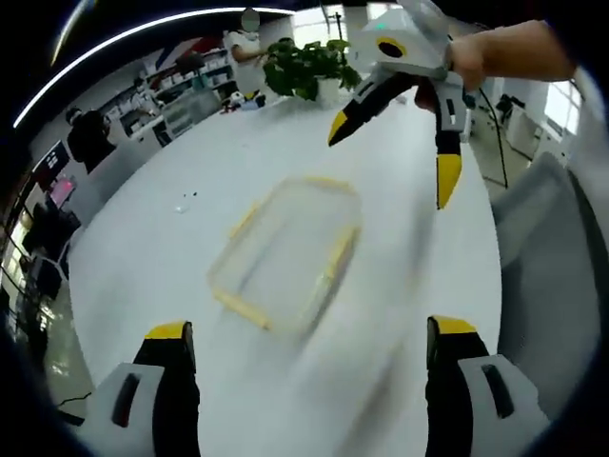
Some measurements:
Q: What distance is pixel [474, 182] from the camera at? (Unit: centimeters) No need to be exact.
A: 32
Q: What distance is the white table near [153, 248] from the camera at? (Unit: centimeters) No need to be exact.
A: 31
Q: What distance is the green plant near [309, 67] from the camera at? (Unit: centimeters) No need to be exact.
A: 51
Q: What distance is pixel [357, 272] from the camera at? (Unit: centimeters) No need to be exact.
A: 24
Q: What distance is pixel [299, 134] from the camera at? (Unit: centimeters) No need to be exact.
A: 51
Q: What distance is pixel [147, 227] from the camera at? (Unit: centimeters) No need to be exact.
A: 36
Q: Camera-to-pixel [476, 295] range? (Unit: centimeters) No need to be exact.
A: 19
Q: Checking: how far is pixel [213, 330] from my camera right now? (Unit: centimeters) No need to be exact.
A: 21
